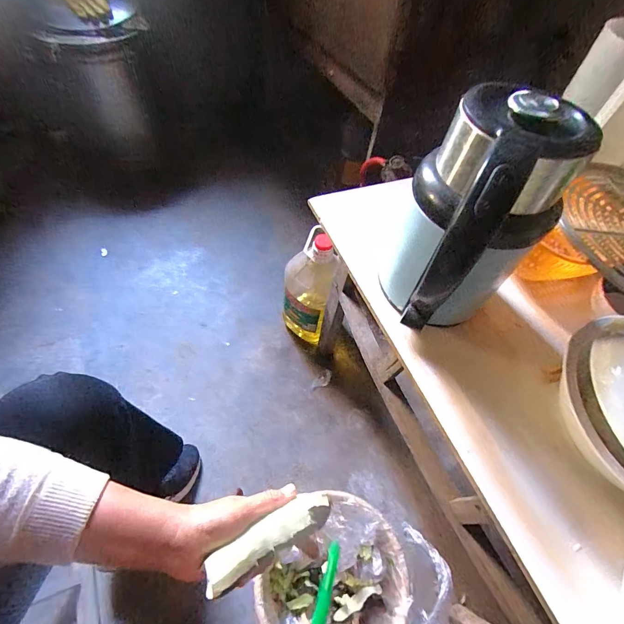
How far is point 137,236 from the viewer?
125.3 cm

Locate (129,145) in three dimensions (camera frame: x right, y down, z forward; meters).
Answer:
(-0.674, -0.614, 1.253)

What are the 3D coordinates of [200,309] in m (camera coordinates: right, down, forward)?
(-0.351, -0.009, 1.068)

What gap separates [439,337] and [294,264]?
1.586 feet

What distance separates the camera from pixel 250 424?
88.9 cm

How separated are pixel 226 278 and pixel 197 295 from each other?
0.108 metres

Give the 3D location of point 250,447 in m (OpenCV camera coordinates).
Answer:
(-0.157, 0.346, 0.867)

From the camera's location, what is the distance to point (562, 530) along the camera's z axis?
33.1cm

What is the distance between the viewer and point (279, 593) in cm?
57.8

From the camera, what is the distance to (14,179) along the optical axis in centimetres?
127.5

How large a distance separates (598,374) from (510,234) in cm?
16.2

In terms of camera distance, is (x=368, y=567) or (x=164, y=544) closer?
(x=164, y=544)

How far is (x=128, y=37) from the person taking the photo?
1013 millimetres

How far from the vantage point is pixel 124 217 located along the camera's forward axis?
1281 millimetres

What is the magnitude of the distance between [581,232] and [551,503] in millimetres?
321

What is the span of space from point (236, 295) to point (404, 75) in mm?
765

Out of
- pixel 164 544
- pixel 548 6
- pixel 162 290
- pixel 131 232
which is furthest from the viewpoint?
pixel 131 232

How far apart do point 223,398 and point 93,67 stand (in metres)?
1.158

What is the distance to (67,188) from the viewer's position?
4.349ft

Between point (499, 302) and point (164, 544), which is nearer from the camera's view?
point (164, 544)

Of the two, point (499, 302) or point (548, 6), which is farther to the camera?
point (548, 6)

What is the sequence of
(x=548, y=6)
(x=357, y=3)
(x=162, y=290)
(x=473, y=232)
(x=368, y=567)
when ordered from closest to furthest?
(x=473, y=232) < (x=368, y=567) < (x=548, y=6) < (x=357, y=3) < (x=162, y=290)

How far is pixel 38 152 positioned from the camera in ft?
4.178
